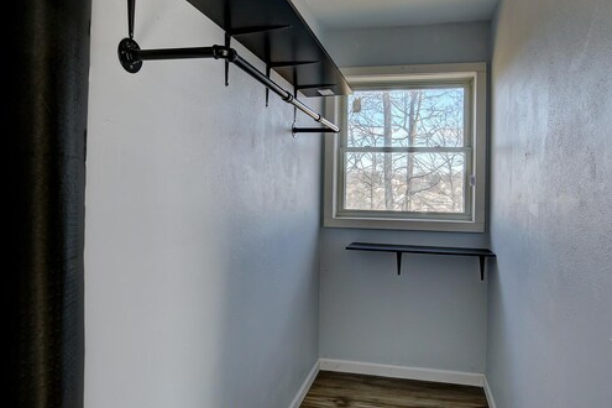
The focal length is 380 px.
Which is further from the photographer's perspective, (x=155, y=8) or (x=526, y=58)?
(x=526, y=58)

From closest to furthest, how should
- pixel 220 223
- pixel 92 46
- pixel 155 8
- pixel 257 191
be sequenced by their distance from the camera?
pixel 92 46 → pixel 155 8 → pixel 220 223 → pixel 257 191

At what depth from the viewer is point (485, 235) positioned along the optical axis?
2693 millimetres

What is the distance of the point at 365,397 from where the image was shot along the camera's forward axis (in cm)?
264

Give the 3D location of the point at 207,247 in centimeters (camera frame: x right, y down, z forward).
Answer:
(-36, 16, 146)

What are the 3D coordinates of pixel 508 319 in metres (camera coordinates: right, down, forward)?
(1.12, 0.63, 2.03)

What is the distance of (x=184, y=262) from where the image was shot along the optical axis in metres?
1.33

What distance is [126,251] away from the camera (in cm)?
106

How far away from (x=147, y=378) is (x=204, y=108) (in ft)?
2.92

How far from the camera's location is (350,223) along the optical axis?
2.95 m

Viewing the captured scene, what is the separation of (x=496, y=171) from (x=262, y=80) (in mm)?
1767

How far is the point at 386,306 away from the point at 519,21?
6.90ft

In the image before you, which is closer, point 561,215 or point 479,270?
point 561,215

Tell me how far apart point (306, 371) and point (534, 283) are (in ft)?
5.86

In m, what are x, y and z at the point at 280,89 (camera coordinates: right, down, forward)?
(-0.11, -0.48, 1.61)

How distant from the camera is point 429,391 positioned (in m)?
2.71

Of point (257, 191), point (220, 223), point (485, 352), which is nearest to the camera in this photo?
point (220, 223)

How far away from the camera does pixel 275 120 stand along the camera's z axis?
6.78 feet

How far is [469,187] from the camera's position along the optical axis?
110 inches

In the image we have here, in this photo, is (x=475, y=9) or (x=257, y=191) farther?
(x=475, y=9)

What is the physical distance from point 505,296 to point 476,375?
3.16ft

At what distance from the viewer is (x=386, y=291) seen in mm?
2936

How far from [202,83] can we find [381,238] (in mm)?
1944
